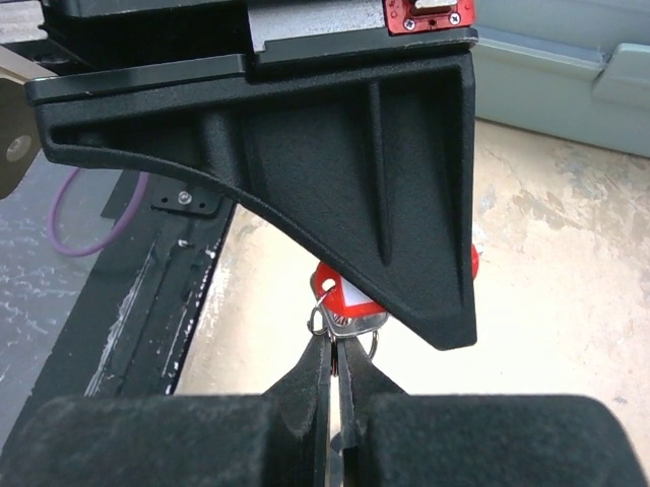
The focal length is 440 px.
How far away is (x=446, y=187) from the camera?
118mm

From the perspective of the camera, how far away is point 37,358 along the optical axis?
0.381 meters

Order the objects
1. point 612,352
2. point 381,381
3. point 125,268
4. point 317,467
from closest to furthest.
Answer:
1. point 317,467
2. point 381,381
3. point 612,352
4. point 125,268

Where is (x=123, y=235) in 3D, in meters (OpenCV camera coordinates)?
(-0.199, -0.008, 0.443)

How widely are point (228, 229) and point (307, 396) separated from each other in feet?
1.247

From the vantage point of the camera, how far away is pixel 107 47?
0.313 feet

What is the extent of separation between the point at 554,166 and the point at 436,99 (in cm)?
43.9

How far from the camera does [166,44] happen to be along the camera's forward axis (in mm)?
99

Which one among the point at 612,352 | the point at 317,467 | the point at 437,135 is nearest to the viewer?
the point at 317,467

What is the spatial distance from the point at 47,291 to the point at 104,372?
103 mm

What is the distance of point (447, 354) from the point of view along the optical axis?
37.9 centimetres

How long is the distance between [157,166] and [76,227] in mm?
403

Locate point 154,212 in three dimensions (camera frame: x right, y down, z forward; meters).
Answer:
(-0.173, -0.032, 0.457)

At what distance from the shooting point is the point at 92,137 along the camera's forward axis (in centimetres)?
10.3

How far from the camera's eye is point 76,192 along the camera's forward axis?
1.549 ft

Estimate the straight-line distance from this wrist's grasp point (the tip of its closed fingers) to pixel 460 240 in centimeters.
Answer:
5.3

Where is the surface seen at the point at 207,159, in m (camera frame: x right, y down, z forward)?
(-0.028, -0.020, 0.107)

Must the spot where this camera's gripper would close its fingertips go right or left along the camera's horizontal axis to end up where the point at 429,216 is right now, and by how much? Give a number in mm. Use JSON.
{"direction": "right", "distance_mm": 25}

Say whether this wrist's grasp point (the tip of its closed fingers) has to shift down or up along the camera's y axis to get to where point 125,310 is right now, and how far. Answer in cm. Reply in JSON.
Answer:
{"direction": "down", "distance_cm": 3.3}

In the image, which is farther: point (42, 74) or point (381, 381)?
point (42, 74)

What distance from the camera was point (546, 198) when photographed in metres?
0.462

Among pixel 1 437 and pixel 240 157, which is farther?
pixel 1 437

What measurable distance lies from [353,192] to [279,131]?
0.081 ft

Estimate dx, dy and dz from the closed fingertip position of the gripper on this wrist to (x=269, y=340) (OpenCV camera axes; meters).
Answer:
(-0.052, 0.058, 0.243)

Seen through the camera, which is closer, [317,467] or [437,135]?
[317,467]

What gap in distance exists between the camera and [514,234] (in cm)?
44.0

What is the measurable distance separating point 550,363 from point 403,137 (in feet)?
1.112
